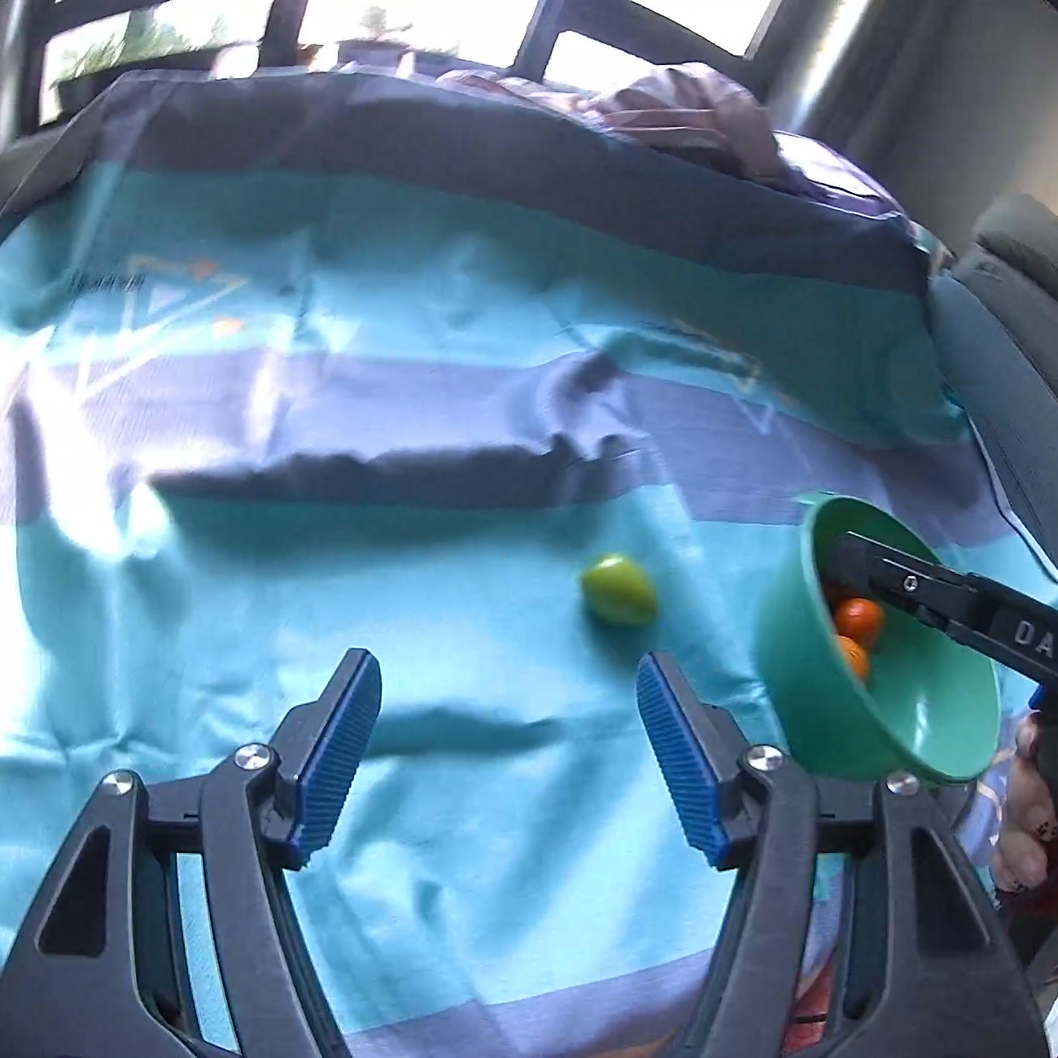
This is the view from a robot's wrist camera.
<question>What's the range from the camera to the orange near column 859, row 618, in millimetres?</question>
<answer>266</answer>
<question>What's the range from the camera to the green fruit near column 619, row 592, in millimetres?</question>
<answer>243</answer>
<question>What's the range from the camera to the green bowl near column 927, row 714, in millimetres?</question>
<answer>249</answer>
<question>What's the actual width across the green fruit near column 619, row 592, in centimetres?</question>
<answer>3</answer>
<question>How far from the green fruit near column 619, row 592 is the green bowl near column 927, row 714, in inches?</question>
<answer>10</answer>
